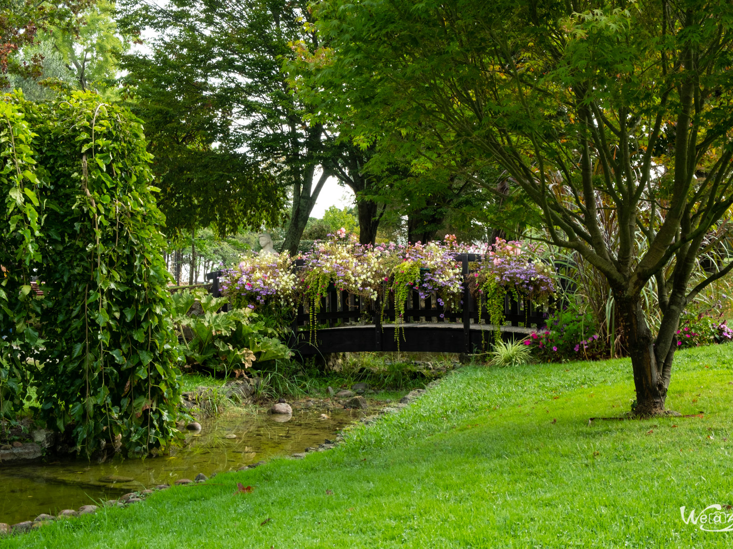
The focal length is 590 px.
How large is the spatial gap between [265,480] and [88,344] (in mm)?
2048

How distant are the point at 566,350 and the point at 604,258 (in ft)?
12.7

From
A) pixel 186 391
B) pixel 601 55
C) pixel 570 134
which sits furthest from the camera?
pixel 186 391

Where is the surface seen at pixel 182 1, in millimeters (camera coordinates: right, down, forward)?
(-5072, -7520, 16090)

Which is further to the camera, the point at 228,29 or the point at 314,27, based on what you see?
the point at 228,29

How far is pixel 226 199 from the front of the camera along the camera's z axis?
55.6 feet

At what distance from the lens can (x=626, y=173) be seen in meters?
4.56

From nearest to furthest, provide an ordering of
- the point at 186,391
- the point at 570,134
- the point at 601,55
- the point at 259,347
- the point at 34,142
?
1. the point at 601,55
2. the point at 570,134
3. the point at 34,142
4. the point at 186,391
5. the point at 259,347

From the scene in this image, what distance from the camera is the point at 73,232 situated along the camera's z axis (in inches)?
204

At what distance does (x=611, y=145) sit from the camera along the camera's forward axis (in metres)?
5.82

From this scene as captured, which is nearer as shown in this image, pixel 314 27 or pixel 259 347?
pixel 314 27

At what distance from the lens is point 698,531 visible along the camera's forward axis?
2.52 metres

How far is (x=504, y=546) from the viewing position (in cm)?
253

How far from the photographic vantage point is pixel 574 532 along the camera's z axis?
8.57ft

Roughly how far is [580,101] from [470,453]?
2.62 metres

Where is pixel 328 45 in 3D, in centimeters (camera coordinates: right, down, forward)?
(-31, -186, 476)

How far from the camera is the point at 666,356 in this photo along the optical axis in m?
4.68

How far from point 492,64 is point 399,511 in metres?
3.57

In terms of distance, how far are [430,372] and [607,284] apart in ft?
11.7

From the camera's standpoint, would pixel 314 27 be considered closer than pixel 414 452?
No

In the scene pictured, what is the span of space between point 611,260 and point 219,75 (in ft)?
43.2

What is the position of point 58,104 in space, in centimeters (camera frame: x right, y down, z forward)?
(-284, -157, 539)

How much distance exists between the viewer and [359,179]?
15.9 metres
